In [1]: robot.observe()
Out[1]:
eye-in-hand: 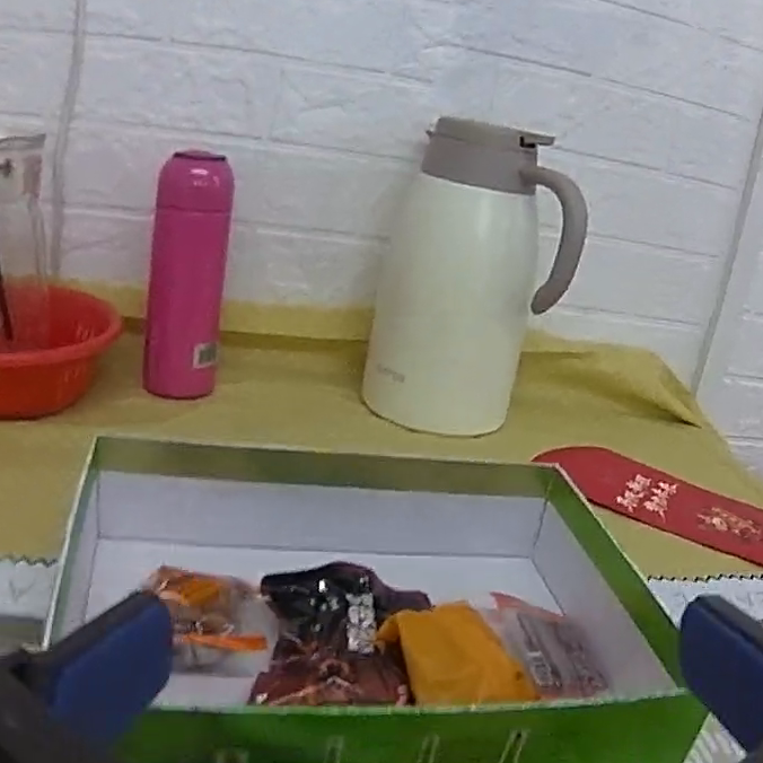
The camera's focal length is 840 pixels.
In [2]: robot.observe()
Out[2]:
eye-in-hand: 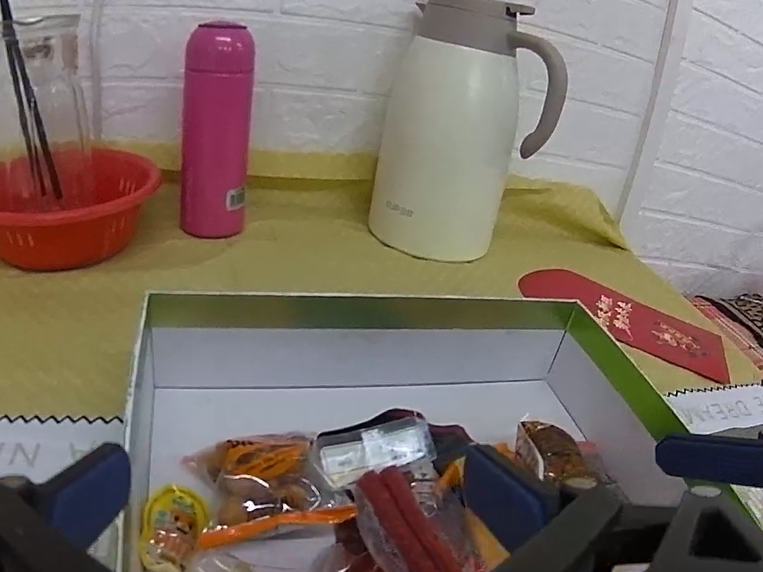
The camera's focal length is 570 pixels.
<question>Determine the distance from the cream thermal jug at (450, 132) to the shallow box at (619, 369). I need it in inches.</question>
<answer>Around 10.8 inches.</answer>
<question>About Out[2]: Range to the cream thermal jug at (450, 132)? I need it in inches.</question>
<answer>Around 19.3 inches.</answer>
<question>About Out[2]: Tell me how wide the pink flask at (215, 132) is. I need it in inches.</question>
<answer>Around 2.5 inches.</answer>
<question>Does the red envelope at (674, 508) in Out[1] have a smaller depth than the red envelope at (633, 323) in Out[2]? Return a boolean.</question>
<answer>False</answer>
